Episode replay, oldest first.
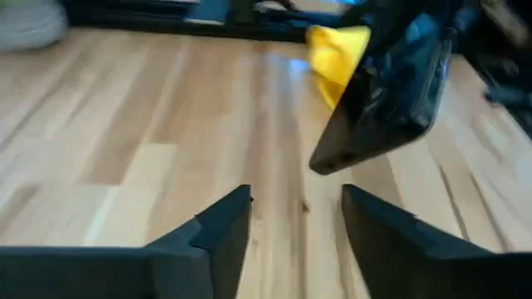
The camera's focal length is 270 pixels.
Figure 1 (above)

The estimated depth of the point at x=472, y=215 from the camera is 27cm.
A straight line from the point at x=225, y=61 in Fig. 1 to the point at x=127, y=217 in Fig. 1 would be 26cm long.
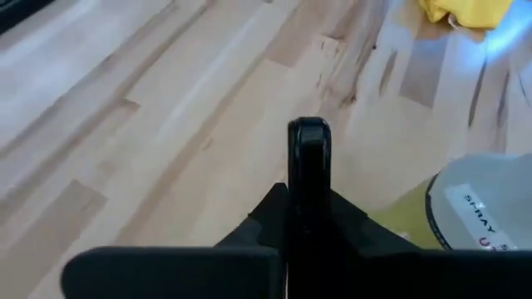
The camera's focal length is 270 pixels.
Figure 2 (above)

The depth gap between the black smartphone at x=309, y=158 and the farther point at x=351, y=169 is 24cm.
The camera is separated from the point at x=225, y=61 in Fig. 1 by 41cm.
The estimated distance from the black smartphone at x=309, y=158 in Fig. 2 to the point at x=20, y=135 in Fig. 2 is 38cm.
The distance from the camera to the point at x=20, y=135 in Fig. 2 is 31cm.
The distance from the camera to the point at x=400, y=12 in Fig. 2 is 48cm.
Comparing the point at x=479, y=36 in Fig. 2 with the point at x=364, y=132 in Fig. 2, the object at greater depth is the point at x=479, y=36 in Fig. 2.
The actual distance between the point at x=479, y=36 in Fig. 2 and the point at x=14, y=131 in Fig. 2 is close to 71cm.
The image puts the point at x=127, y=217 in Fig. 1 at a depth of 24cm.
